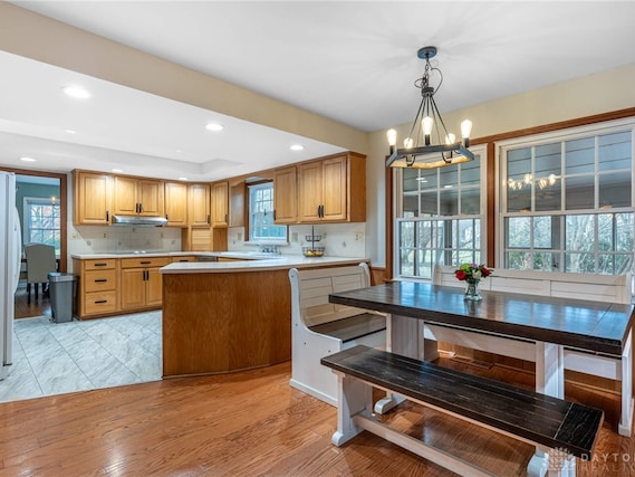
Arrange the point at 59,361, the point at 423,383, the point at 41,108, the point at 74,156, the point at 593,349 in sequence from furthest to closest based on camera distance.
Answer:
1. the point at 74,156
2. the point at 59,361
3. the point at 41,108
4. the point at 423,383
5. the point at 593,349

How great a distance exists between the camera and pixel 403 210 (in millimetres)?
3970

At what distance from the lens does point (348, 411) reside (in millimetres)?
2036

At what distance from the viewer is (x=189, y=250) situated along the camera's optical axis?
6.13 m

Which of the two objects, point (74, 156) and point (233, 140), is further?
point (74, 156)

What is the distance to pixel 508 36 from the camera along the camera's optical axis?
219cm

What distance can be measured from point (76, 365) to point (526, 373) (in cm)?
400

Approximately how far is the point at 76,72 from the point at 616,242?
13.2 feet

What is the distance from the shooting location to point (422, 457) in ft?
6.16

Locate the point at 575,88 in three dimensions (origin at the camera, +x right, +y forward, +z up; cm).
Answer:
(210, 284, 122)

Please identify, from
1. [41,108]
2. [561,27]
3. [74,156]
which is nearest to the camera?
[561,27]

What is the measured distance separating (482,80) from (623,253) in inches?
67.8

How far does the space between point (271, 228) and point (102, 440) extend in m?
3.84

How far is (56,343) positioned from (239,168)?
3.09m

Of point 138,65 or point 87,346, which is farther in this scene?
point 87,346

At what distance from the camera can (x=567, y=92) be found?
9.43ft

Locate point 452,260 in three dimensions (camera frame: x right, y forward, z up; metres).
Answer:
(1.41, 3.61, -0.24)

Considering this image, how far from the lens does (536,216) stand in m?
3.07

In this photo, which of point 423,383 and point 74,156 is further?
point 74,156

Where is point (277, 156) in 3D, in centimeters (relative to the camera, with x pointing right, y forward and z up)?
(-51, 425, 102)

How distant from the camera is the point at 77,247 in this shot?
205 inches

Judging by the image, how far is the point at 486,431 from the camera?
83.6 inches

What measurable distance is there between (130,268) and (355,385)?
168 inches
